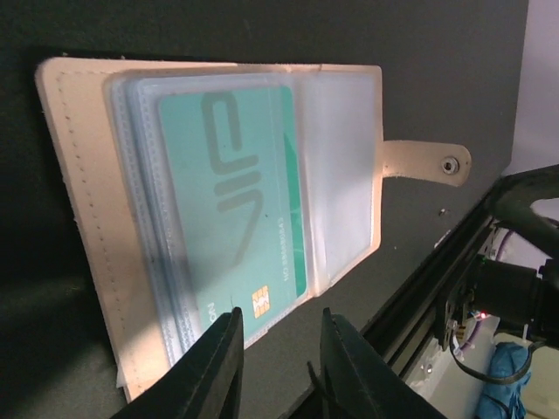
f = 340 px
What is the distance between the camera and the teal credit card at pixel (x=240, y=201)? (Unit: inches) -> 4.6 inches
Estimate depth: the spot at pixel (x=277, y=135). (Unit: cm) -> 12.4 centimeters
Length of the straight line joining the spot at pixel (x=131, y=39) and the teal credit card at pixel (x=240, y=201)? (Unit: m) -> 0.056 meters
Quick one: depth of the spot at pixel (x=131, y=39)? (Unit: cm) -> 8.9 centimeters
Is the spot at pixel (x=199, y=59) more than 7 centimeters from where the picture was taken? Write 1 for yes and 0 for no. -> 1
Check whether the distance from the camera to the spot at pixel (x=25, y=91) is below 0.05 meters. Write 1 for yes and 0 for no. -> 0
